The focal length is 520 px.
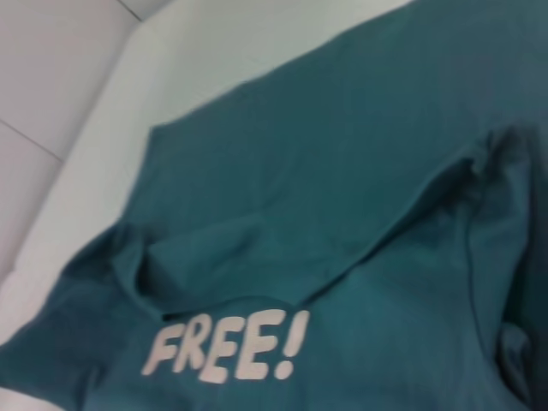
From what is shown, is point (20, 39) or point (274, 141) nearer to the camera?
point (274, 141)

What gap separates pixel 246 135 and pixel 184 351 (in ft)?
0.802

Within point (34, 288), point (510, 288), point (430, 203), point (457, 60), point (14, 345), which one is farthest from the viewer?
point (34, 288)

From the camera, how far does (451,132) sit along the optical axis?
380 millimetres

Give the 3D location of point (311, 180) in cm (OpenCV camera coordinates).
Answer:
(2.8, -2.4, 45.6)

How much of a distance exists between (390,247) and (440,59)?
182 mm

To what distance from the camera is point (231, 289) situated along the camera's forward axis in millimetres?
446

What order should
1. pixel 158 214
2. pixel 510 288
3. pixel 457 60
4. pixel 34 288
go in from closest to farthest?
pixel 510 288 → pixel 457 60 → pixel 158 214 → pixel 34 288

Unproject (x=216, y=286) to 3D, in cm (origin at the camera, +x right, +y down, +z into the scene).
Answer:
(-5.6, 7.0, 46.1)

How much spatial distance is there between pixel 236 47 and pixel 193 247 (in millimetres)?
331

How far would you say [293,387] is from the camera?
1.145 feet

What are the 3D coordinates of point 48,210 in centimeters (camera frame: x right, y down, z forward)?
(-38.1, 0.4, 86.4)

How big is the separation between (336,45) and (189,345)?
1.105 feet

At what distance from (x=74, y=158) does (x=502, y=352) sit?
32.29 inches

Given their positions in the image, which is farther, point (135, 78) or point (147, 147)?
point (135, 78)

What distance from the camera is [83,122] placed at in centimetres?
98.9

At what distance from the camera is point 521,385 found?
253 mm

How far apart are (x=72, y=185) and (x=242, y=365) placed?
1.900ft

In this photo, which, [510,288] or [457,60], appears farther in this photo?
[457,60]

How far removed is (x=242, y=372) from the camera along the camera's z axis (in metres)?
0.385

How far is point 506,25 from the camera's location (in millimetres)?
403

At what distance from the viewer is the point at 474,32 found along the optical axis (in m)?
0.422

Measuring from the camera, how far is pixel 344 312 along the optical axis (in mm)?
353
